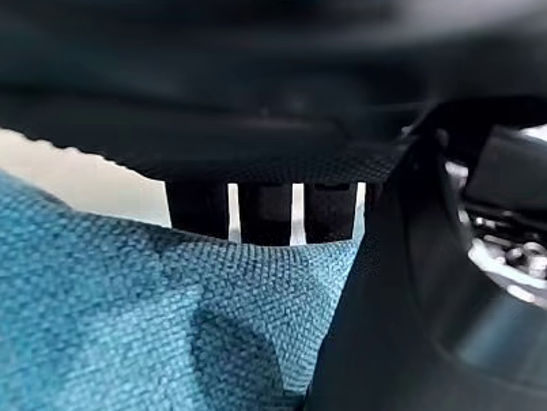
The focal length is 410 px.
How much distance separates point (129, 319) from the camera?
9.1 cm

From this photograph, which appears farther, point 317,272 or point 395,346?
point 317,272

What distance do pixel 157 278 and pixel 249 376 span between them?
2.9 cm

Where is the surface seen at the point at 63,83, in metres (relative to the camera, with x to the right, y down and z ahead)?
(-0.027, -0.016, 0.059)

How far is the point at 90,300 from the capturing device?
0.092 metres

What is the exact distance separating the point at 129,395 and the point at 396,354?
0.190 ft

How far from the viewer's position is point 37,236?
0.316 feet

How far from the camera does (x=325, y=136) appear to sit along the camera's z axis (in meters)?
0.064

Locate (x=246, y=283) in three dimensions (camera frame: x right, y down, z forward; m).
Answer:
(-0.006, 0.017, 0.092)

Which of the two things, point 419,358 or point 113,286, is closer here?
point 419,358

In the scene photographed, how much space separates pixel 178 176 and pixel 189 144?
1.8 centimetres

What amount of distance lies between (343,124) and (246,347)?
55 mm

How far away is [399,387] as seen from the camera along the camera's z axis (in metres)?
0.061

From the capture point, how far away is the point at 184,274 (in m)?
0.091

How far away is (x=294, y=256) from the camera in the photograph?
99 mm

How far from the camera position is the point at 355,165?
79 millimetres

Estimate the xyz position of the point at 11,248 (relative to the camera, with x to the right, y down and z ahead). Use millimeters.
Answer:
(-57, 10, 96)

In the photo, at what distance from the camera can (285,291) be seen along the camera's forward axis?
9.4 cm

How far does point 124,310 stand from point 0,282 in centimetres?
2.7

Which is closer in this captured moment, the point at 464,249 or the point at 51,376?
the point at 464,249
